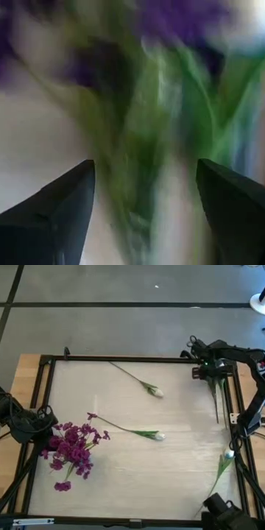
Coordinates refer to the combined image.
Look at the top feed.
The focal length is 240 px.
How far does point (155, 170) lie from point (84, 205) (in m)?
0.063

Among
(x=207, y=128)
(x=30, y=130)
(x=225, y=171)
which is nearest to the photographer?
(x=225, y=171)

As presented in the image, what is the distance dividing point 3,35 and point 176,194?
0.127 meters

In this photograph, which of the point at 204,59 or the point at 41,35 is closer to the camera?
the point at 41,35

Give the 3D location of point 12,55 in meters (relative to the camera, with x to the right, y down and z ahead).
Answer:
(-0.053, -0.034, 0.102)

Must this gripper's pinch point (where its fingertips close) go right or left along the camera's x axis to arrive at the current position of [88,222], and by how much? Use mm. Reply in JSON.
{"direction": "left", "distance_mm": 22}

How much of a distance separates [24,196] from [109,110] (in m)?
0.063

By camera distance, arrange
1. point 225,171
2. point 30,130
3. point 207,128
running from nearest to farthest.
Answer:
point 225,171 → point 30,130 → point 207,128

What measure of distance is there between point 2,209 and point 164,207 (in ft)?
0.305

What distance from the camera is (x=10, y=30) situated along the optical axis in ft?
0.325

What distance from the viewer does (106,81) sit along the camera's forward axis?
11.7 cm

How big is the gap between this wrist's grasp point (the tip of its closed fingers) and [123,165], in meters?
0.025

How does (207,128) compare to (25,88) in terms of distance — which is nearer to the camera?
(25,88)

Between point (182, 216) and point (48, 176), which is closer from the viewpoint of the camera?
point (48, 176)

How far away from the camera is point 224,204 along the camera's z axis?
8.4 cm

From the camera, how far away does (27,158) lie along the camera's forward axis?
11.8 centimetres

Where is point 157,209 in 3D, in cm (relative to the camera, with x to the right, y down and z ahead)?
(1.5, 4.8, 15.0)

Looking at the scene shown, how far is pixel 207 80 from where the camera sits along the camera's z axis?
136 mm

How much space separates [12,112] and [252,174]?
15.5cm

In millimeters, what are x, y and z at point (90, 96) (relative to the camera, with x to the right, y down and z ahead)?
(-21, -18, 117)

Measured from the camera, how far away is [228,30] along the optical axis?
5.14 inches

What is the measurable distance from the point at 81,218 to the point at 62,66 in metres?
0.068

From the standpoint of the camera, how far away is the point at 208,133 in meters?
0.146

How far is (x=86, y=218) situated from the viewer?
0.087m

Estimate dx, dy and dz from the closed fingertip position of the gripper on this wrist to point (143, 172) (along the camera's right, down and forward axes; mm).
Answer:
(1, 5, 27)

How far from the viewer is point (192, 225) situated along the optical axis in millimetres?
170

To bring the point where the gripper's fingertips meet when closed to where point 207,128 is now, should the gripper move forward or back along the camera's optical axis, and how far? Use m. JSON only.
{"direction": "forward", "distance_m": 0.035}
